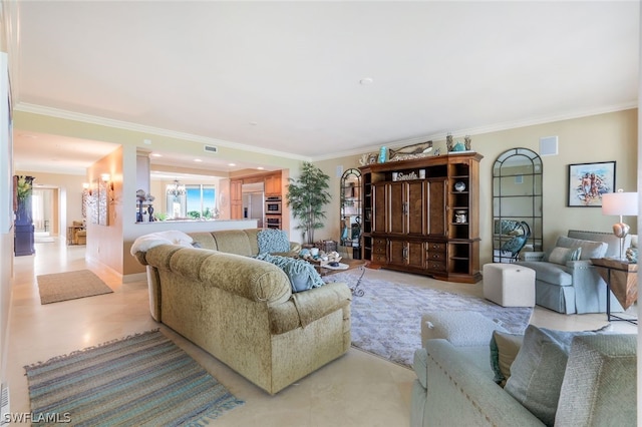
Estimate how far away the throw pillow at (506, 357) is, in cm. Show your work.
Edges: (515, 333), (500, 386)
Physical size ≈ 21.0 cm
Size in pixels = √((515 - 500)² + (386 - 333)²) = 55 px
Focal length ≈ 290 px
Depth = focal length × physical size / size in pixels = 290 × 21.0 / 55 = 110.7 cm
